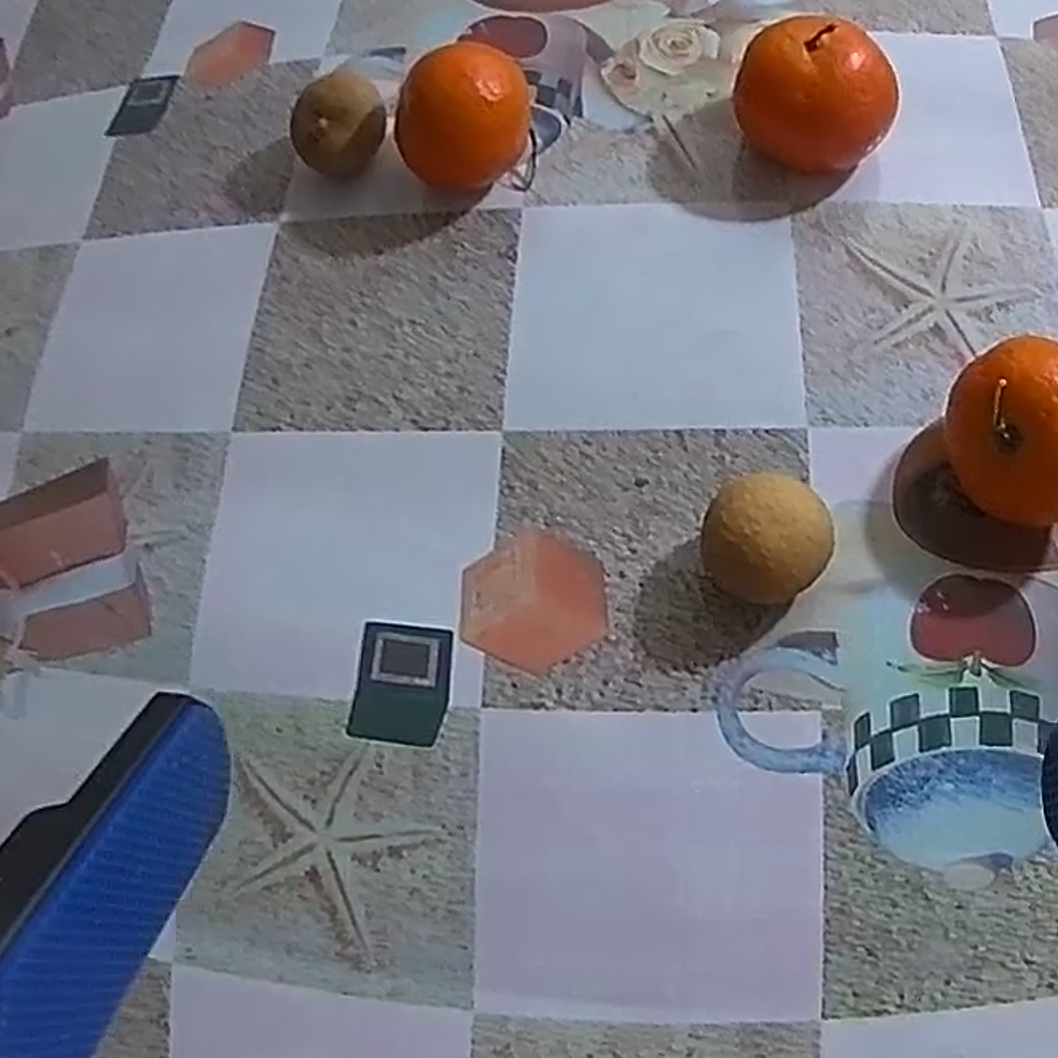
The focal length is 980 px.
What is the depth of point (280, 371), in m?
0.23
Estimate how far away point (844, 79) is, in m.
0.21
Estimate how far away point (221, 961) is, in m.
0.17
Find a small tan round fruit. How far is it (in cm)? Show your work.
Pixel: (766, 532)
Opposite edges: (700, 538), (833, 538)
Size in the image = 833 − 700 = 133 px
True size ≈ 2.5 cm
Distance = focal length × true size ÷ size in the image = 980 × 2.5 ÷ 133 = 18.4 cm
